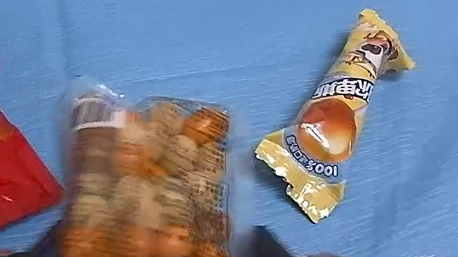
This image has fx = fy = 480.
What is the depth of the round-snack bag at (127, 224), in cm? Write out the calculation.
Physical size ~ 4.8 cm
Edges: (62, 221), (230, 231)
Size in the image = sqrt((230 - 62)**2 + (231 - 221)**2) = 168 px
Depth = focal length * physical size / size in the image = 480 * 4.8 / 168 = 13.7 cm
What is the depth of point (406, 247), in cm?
16.4
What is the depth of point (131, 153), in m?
0.144
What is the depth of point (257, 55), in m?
0.243
